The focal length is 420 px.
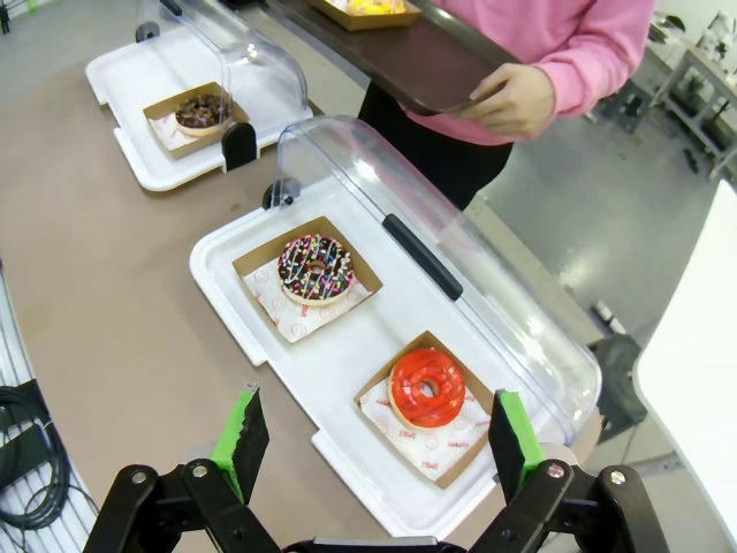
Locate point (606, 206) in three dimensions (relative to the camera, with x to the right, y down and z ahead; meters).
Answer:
(1.499, -0.492, 2.314)

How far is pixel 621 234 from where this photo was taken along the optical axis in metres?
2.232

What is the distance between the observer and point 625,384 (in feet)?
3.873

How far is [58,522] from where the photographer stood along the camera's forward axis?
41.5 cm

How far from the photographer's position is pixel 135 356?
0.438 m

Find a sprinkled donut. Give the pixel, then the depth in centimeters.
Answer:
(314,269), 50.2 centimeters

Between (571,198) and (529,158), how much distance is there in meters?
0.355

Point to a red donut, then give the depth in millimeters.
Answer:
(426,388), 473 millimeters

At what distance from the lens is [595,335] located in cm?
180.8

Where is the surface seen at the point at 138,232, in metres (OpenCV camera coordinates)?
(-0.320, -0.073, 0.514)

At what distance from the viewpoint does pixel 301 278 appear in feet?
1.621

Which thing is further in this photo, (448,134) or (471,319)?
(448,134)

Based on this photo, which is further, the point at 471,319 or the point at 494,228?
the point at 494,228

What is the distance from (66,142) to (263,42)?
1.307 ft

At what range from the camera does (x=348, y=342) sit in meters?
0.501

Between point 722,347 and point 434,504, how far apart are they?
776 millimetres

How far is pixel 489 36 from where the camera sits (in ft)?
1.757

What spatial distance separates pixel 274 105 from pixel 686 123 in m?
4.662

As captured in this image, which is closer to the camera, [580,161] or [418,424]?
[418,424]
